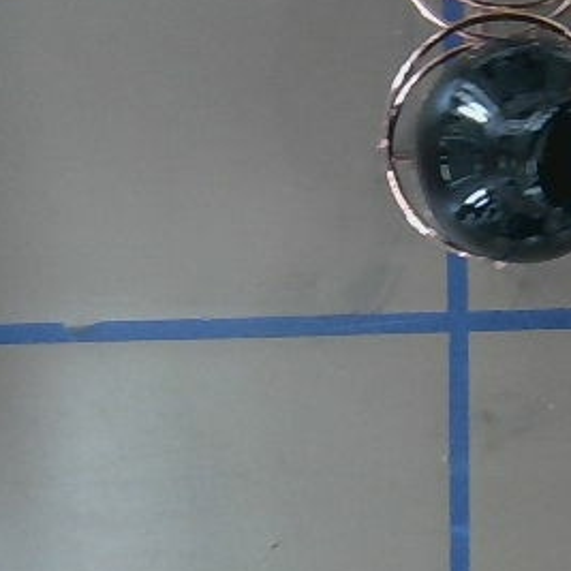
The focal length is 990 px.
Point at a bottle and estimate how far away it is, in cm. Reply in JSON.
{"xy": [527, 144], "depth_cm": 22.3}
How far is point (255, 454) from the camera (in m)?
0.482
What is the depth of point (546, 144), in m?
0.218
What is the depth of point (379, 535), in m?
0.488
